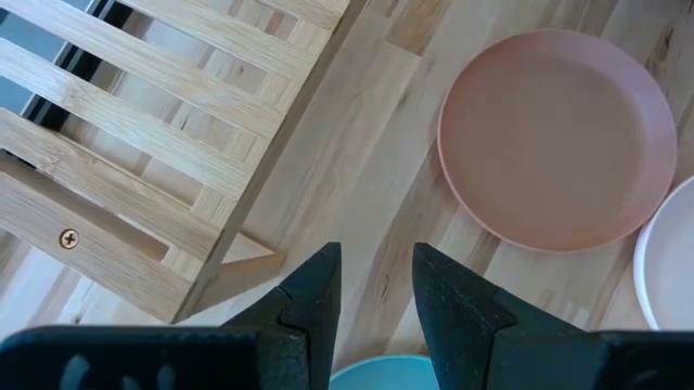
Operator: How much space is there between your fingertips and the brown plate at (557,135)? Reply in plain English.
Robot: The brown plate at (557,135) is located 27.0 cm from the end effector's fingertips.
